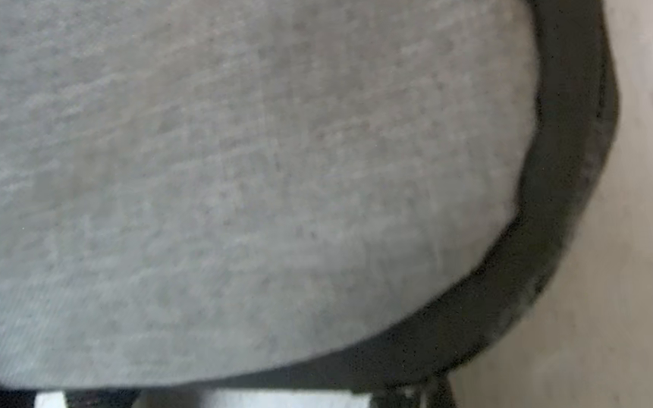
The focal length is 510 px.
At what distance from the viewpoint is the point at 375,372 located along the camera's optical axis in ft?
0.317

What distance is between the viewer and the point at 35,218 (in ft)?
0.319

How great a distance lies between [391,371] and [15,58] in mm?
86

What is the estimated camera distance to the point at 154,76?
0.086m

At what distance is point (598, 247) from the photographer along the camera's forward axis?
0.092m

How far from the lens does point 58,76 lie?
3.69 inches

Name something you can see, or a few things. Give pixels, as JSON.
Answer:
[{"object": "black zip strip", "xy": [560, 23]}]

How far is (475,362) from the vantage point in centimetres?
10.4

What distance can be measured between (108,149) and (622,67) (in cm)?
9.2

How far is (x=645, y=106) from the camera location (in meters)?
0.087

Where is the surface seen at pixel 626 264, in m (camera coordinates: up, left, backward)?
(-0.010, -0.056, -0.091)

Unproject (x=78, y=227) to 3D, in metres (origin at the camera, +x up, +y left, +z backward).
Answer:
(-0.003, 0.041, -0.094)

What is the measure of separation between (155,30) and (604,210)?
0.279ft

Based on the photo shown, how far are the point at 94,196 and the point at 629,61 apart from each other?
9.8 centimetres

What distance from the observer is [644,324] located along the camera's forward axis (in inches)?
3.55
